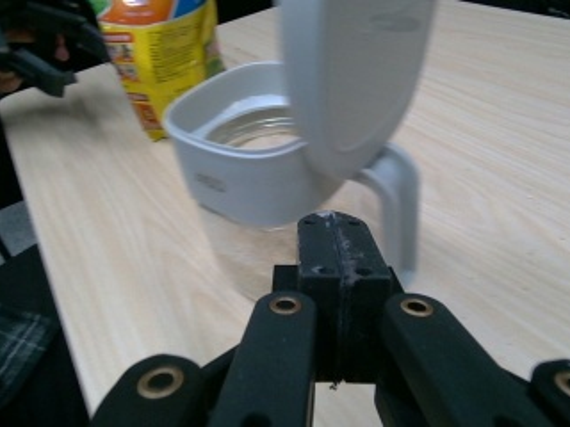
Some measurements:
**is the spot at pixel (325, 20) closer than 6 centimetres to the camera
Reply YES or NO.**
NO

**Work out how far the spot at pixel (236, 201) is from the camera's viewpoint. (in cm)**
15.7

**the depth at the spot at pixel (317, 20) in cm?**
8.6

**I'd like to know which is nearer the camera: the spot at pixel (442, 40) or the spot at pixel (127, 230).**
spot at pixel (127, 230)

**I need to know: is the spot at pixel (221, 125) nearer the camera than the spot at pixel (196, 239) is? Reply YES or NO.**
YES

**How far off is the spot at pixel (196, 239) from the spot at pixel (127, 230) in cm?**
5.5

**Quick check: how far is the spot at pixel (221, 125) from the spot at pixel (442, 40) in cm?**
37.5

